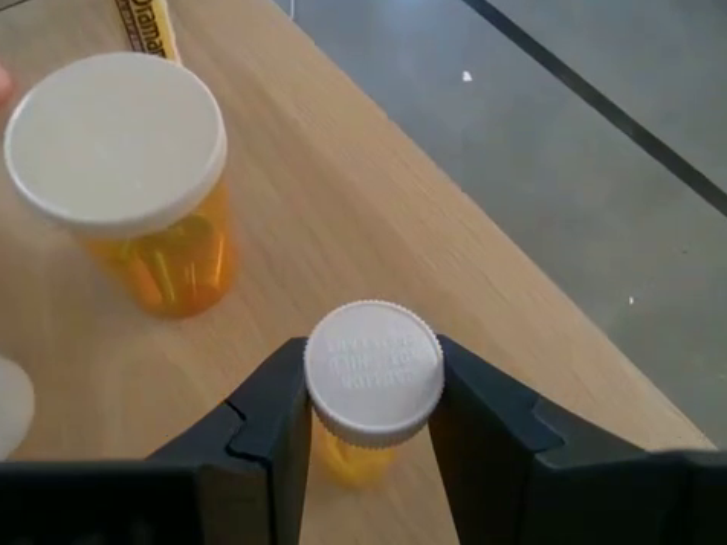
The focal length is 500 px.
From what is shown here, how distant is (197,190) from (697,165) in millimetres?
1831

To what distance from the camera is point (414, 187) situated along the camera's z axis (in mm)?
184

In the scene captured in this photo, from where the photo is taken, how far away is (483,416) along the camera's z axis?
0.245 feet

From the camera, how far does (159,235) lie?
0.351ft

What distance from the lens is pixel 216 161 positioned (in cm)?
10.1

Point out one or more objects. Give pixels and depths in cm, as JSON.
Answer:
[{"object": "white ribbed cap", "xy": [374, 371], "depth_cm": 8.9}]

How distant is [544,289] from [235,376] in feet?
0.35

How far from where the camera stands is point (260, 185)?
7.01 inches

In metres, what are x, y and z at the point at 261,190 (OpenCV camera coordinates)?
(-0.037, -0.030, 0.177)

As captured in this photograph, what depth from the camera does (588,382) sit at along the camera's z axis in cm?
16.1

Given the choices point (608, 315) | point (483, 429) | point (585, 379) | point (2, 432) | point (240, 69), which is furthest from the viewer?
point (608, 315)

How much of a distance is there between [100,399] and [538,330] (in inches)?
5.51

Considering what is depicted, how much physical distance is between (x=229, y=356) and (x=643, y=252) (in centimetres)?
149.5

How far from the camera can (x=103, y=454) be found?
0.13 meters

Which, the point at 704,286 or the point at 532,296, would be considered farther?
the point at 704,286

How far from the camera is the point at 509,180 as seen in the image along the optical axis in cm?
144.8

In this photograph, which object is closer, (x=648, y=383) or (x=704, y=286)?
(x=648, y=383)

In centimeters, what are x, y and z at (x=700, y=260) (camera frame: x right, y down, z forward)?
(92.1, -3.4, 142.8)
